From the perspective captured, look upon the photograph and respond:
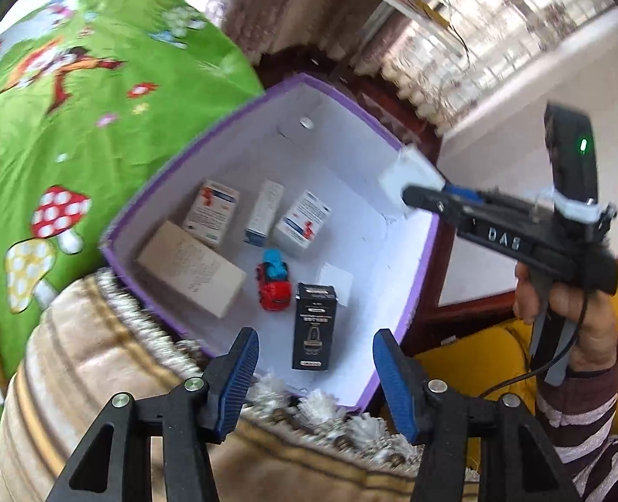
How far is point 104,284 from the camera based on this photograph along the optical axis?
142 millimetres

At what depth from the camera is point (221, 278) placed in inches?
9.21

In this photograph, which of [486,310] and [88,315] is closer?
[88,315]

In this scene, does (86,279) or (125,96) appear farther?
(125,96)

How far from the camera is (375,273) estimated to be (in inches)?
14.00

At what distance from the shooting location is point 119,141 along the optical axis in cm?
17.7

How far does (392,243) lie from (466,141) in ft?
3.895

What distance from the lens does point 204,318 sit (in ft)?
0.821

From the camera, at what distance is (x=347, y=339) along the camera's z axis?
30.0 centimetres

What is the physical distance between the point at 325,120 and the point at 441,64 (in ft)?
4.358

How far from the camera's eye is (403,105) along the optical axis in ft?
4.621

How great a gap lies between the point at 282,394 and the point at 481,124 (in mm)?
1501

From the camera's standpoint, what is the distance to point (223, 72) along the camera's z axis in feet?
0.802

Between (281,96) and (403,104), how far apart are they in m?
1.486

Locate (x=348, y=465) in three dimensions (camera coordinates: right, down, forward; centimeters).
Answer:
(1.8, 10.0, 9.3)

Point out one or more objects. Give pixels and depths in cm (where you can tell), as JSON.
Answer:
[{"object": "long beige carton", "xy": [192, 268], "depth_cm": 22.5}, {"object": "black carton", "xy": [315, 326], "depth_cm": 24.9}, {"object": "striped tasselled cushion", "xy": [117, 341], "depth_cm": 11.1}, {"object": "slim white carton", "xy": [264, 212], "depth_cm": 29.4}, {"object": "green cartoon-print bedsheet", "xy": [82, 109]}]

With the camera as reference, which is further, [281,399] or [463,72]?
[463,72]

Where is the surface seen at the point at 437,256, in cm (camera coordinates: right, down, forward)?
(61.5, 2.0, 117.2)
